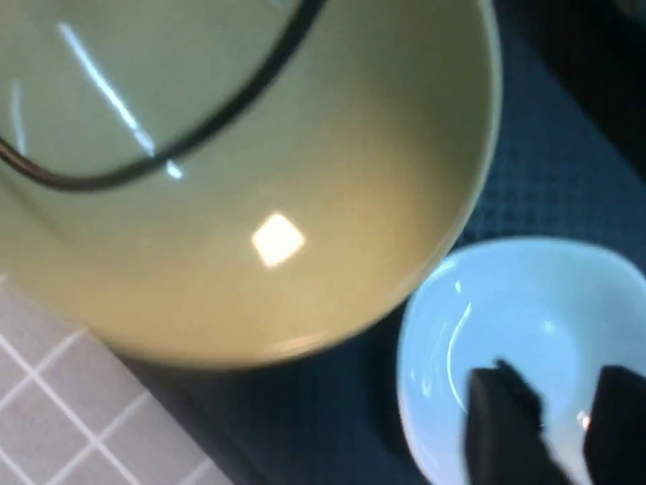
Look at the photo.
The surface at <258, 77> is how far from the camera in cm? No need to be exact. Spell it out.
thirty-two centimetres

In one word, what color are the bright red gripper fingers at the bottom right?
Black

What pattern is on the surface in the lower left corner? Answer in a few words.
grid of pale lines

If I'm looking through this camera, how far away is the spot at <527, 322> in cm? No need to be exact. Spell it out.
thirty-two centimetres

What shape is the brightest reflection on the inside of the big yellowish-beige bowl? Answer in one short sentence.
The reflection is shaped like a diamond.

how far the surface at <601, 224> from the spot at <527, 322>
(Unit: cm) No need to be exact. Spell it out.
seven centimetres

